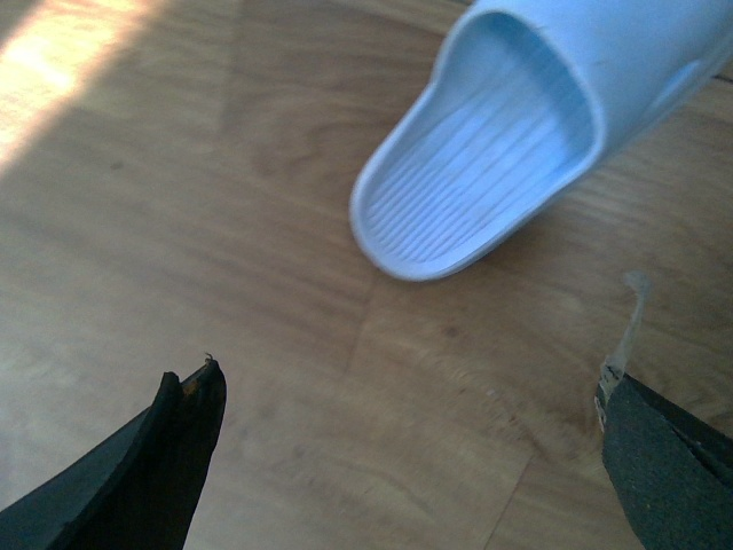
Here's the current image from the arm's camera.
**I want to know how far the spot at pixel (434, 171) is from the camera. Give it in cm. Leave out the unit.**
25.6

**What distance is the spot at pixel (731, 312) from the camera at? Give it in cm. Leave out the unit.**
24.2

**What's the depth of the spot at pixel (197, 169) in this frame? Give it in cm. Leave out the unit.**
31.8

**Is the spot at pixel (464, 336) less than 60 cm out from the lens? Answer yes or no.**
yes

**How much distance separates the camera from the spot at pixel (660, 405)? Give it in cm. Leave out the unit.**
8.4

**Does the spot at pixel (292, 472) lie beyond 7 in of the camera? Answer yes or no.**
yes

